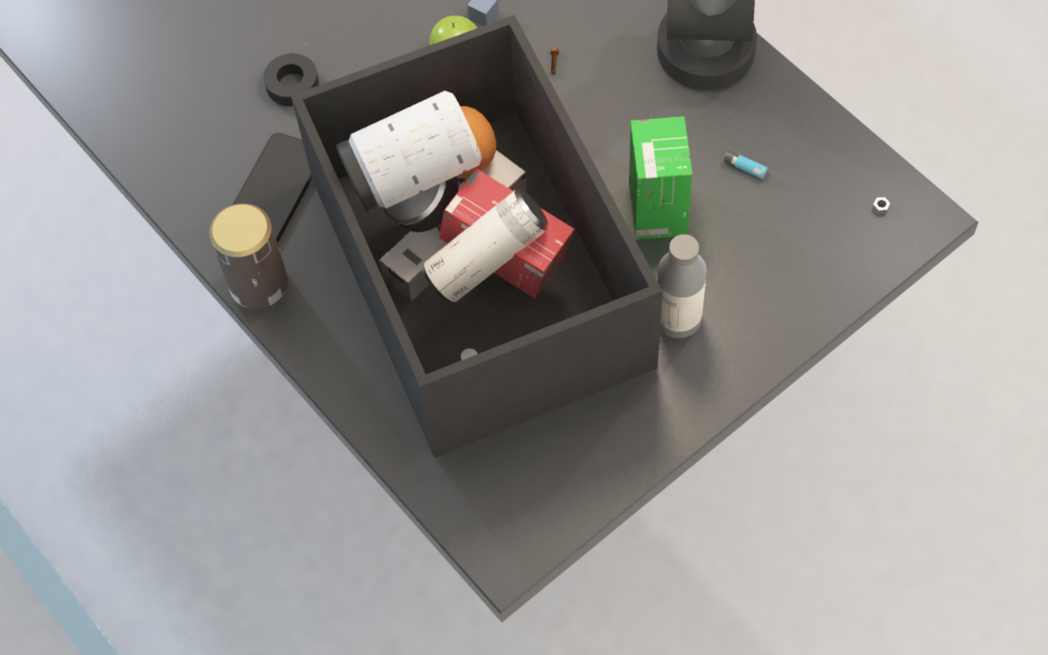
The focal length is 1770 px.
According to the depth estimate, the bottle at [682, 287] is 183 centimeters from the camera.
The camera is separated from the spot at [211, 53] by 213 centimeters.
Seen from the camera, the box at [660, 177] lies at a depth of 188 centimeters.
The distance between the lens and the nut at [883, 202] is 199 centimeters.
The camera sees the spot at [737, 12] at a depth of 198 centimeters.
